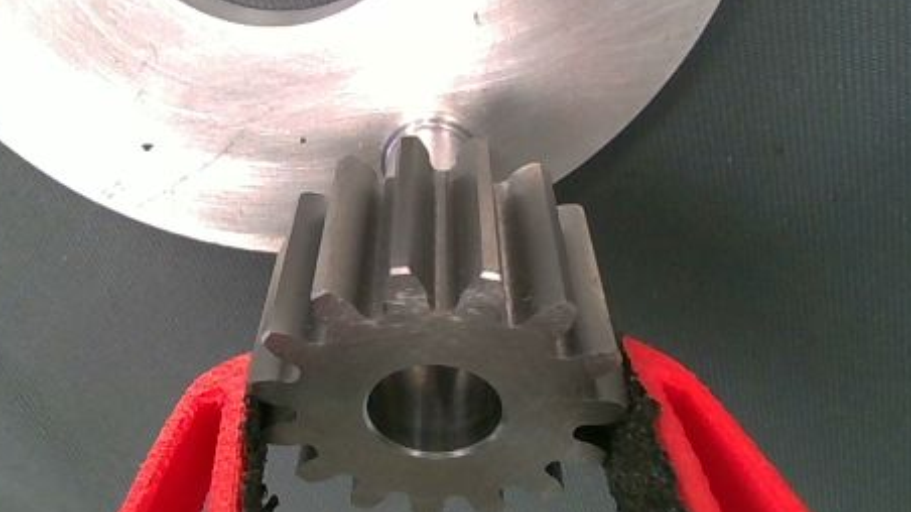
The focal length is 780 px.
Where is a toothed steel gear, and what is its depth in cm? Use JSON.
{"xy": [434, 359], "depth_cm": 8.0}
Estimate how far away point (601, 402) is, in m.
0.082
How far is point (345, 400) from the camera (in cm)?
8.4
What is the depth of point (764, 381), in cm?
15.7
